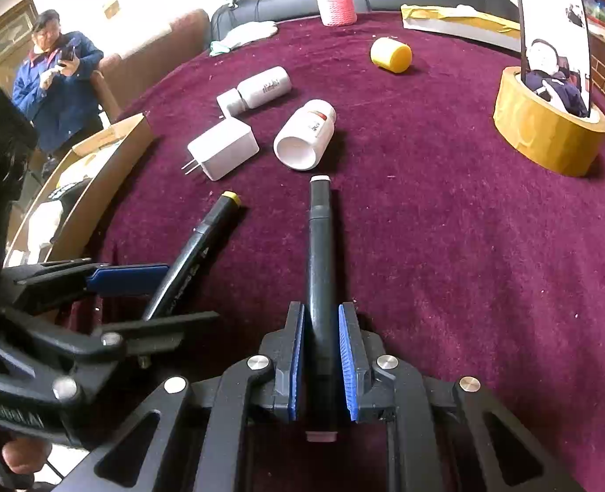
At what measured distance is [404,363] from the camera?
3.00 inches

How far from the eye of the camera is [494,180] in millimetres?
149

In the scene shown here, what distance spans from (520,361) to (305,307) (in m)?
0.11

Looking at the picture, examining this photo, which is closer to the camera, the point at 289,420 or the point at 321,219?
the point at 289,420

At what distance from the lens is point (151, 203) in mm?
223

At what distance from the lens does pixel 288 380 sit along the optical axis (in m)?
0.07

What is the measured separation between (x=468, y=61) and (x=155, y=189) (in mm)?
415

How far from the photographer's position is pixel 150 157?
0.916 ft

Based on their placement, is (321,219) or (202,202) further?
(202,202)

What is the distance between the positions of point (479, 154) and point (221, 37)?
1.82m

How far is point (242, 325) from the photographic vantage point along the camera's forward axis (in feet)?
0.45

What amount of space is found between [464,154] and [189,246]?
0.20 metres

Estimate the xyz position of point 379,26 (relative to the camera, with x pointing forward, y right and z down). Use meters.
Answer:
(0.394, 0.142, -0.437)

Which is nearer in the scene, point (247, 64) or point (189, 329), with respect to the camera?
point (189, 329)

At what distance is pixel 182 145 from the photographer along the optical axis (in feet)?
0.89

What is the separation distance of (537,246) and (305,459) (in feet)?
0.55

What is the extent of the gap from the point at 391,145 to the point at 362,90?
0.10 metres

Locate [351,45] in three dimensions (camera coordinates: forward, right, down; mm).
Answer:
(342, 71, -318)

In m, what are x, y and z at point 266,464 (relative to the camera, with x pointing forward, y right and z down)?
(0.095, -0.019, 0.099)

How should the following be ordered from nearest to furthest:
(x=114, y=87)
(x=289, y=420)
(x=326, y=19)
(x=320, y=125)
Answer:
(x=289, y=420)
(x=320, y=125)
(x=326, y=19)
(x=114, y=87)

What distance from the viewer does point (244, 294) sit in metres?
0.15

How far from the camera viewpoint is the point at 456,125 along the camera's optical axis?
0.19 metres

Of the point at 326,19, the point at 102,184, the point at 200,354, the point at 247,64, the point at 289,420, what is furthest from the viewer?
the point at 326,19
